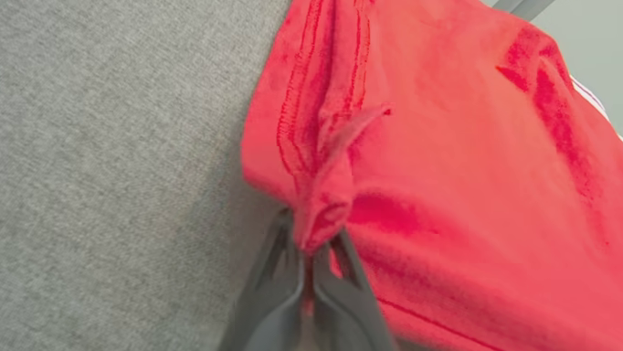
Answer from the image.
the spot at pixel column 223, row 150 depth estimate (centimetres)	15
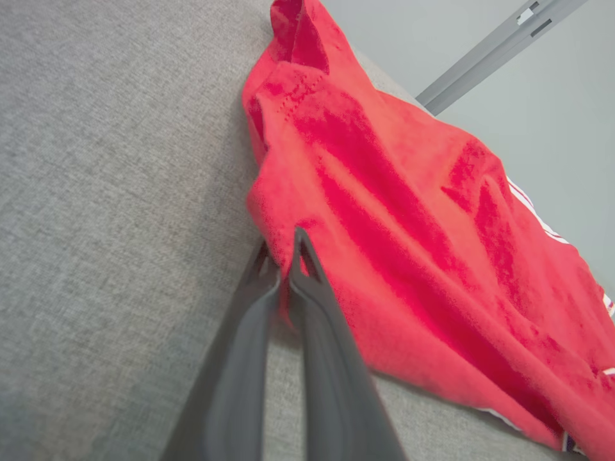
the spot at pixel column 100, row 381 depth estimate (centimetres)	8
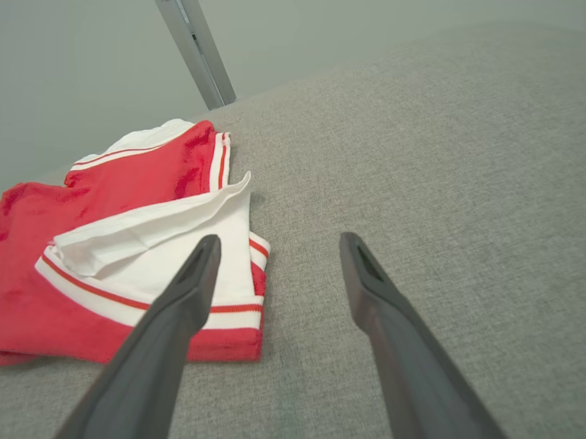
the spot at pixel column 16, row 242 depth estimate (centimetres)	24
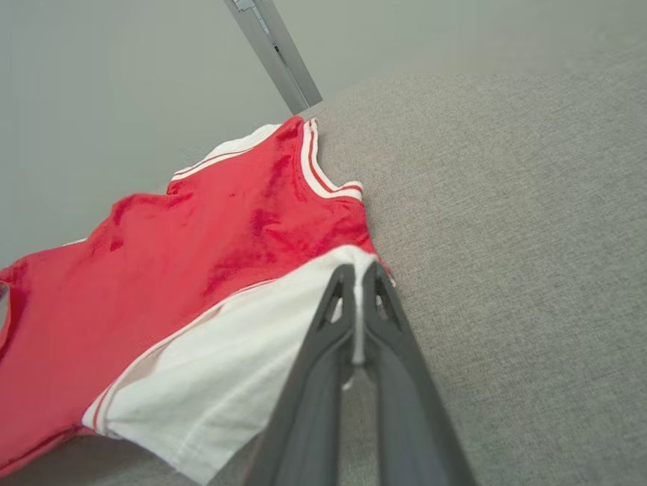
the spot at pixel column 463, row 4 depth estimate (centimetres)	66
